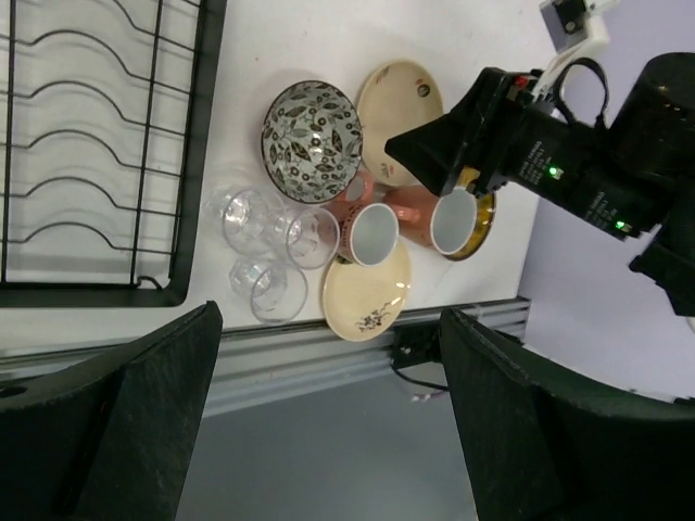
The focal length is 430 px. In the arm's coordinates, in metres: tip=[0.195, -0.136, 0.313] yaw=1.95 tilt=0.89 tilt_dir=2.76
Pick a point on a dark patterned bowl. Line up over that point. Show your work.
Dark patterned bowl: at (312, 129)
Where the gripper would land: (125, 211)
Offset right in the image ≈ 0.194 m
Offset up in the image ≈ 0.069 m
Image right, in the arm's axes = (cos(yaw), sin(yaw)) = (cos(1.95), sin(1.95)) = (-0.370, 0.929)
Image up, in the arm's axes = (-sin(yaw), cos(yaw)) = (-0.929, -0.370)
Move = offset right · image right + offset up · image up = 0.194 · (-0.370, 0.929) + 0.069 · (-0.929, -0.370) = (-0.136, 0.155) m
Target = tip + move = (0.195, -0.136) + (-0.136, 0.155) = (0.059, 0.019) m
Length of the move = √((-0.136)² + 0.155²) = 0.206 m
Lined up before moving (within 0.02 m)? 0.206 ≥ 0.02, so no
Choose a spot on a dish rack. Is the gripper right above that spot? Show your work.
Dish rack: at (106, 80)
Where the gripper would land: (125, 211)
Offset right in the image ≈ -0.002 m
Offset up in the image ≈ 0.103 m
Image right, in the arm's axes = (cos(yaw), sin(yaw)) = (cos(1.95), sin(1.95)) = (-0.370, 0.929)
Image up, in the arm's axes = (-sin(yaw), cos(yaw)) = (-0.929, -0.370)
Move = offset right · image right + offset up · image up = -0.002 · (-0.370, 0.929) + 0.103 · (-0.929, -0.370) = (-0.095, -0.040) m
Target = tip + move = (0.195, -0.136) + (-0.095, -0.040) = (0.100, -0.176) m
Length of the move = √((-0.095)² + (-0.040)²) = 0.103 m
Lined up (within 0.02 m)? 0.103 ≥ 0.02, so no
